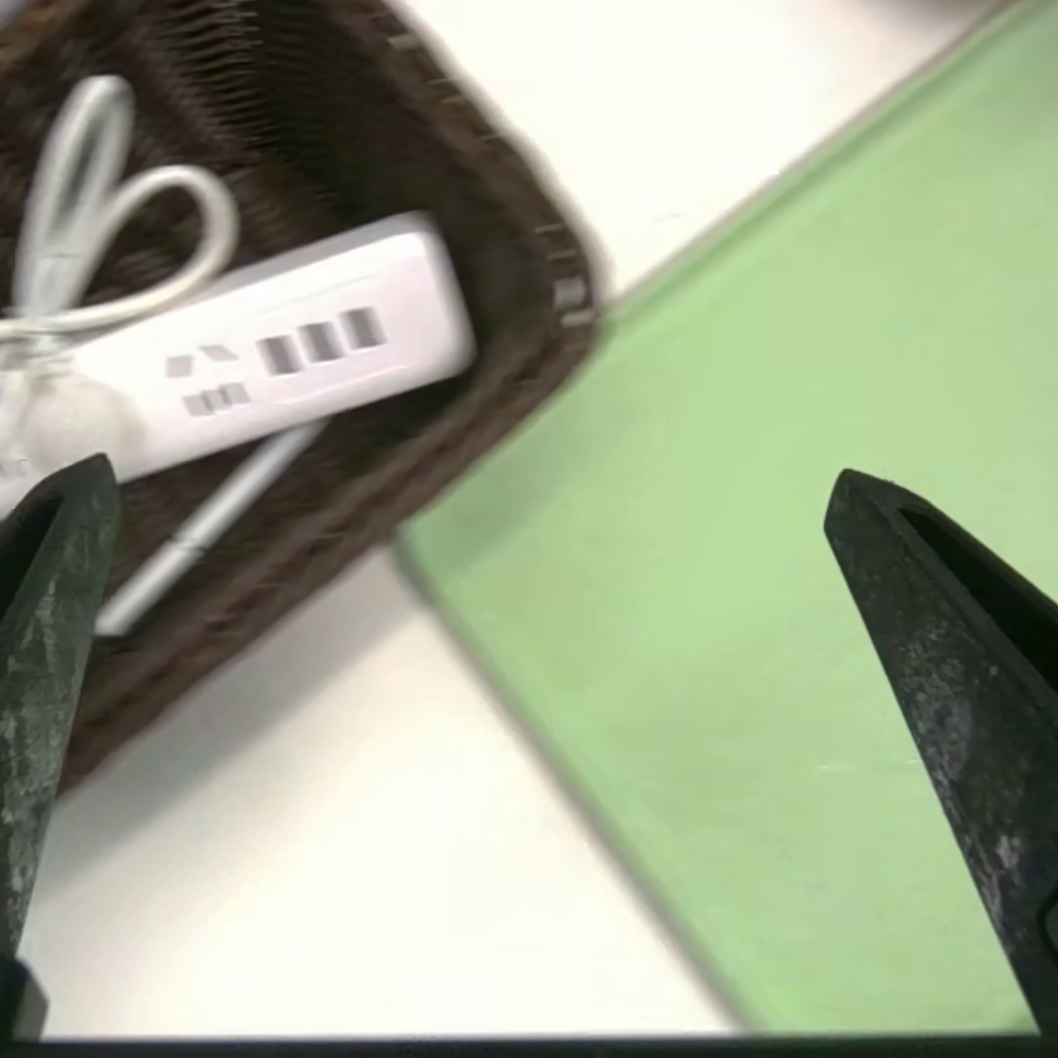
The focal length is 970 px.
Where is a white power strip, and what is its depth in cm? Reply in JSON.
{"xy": [327, 329], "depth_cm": 29.7}
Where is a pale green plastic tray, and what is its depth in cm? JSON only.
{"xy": [997, 321], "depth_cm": 33.1}
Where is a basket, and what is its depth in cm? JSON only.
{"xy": [294, 90], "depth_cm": 32.0}
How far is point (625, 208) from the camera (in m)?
0.36
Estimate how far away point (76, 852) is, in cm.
36.5
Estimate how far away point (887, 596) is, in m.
0.11
